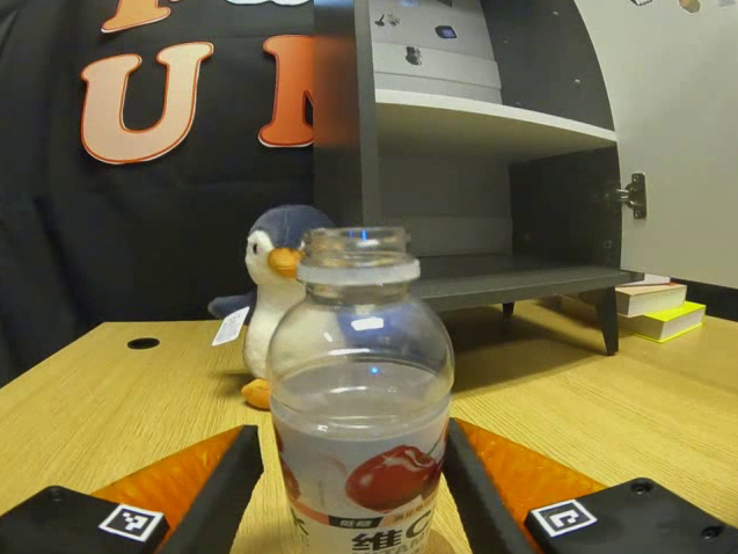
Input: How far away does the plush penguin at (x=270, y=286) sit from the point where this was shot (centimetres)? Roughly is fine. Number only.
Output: 36
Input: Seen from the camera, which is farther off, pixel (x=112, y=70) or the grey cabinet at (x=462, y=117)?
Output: pixel (x=112, y=70)
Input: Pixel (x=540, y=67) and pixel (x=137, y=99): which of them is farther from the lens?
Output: pixel (x=137, y=99)
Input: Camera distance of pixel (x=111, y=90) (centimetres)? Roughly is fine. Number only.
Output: 55
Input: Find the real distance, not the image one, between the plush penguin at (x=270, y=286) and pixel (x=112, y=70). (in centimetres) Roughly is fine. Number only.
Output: 70
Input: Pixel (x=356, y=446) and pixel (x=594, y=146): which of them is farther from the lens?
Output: pixel (x=594, y=146)
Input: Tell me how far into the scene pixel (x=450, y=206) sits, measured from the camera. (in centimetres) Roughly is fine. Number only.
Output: 59
